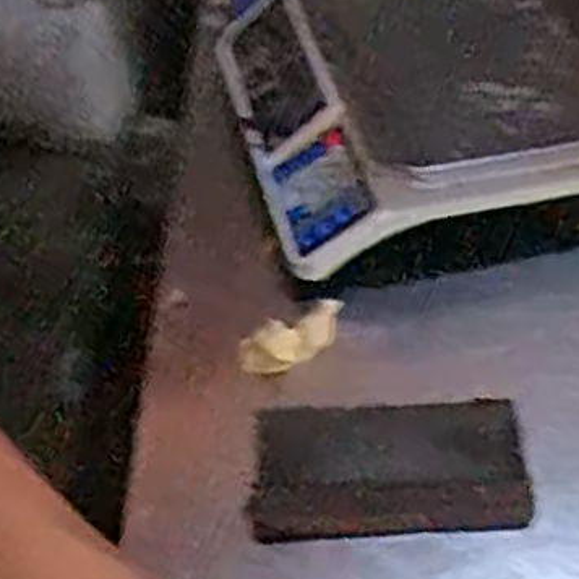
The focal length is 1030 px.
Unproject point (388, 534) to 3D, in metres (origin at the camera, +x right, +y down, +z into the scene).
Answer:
(0.069, 0.171, 0.706)

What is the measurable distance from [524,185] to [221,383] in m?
0.284

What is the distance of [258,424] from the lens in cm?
76.8

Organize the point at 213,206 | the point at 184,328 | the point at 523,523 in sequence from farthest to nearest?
1. the point at 213,206
2. the point at 184,328
3. the point at 523,523

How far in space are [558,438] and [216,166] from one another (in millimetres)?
382

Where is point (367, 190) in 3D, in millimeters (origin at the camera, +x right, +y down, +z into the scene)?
(62, -78, 826)

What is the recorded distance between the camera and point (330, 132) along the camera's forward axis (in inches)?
34.45

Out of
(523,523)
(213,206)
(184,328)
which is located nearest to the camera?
(523,523)

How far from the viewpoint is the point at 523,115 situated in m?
0.846

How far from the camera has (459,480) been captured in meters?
0.737

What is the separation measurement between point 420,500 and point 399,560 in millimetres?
54

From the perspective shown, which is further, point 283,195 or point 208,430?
point 283,195

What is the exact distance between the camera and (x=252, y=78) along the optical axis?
3.119 feet

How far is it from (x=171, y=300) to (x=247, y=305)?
2.34 inches

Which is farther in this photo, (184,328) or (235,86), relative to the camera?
(235,86)

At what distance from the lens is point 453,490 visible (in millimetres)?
731

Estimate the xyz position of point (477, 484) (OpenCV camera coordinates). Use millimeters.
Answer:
(136, 141, 732)

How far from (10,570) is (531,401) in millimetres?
457

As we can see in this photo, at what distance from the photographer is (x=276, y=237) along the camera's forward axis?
2.889ft

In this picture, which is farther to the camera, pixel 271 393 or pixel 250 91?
pixel 250 91

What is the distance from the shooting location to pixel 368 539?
702 millimetres

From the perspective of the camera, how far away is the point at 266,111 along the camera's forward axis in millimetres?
937

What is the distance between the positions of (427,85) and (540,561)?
41.3 cm
